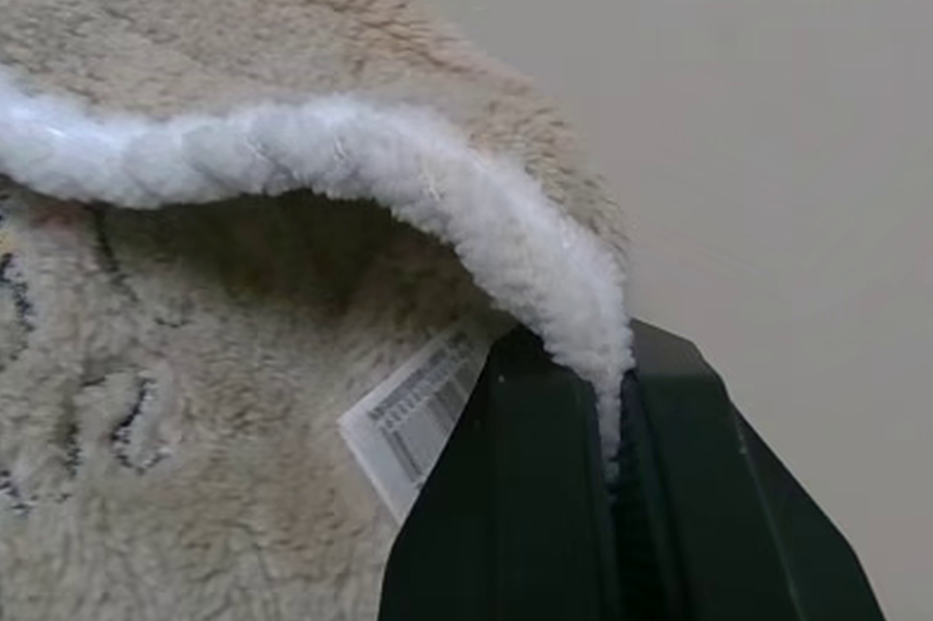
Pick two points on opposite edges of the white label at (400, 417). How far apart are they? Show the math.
True size: about 1.7 cm
Edge pixels: (368, 477), (447, 333)
Size in pixels = sqrt((447 - 368)^2 + (477 - 333)^2) = 164 px
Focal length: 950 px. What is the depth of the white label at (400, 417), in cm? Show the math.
Depth = focal length * true size / size in pixels = 950 * 1.7 / 164 = 9.8 cm
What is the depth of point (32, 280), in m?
0.09
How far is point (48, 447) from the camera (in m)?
0.09
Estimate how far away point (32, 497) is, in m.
0.09
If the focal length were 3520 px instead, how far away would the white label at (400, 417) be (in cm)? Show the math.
Depth = focal length * true size / size in pixels = 3520 * 1.7 / 164 = 36.5 cm
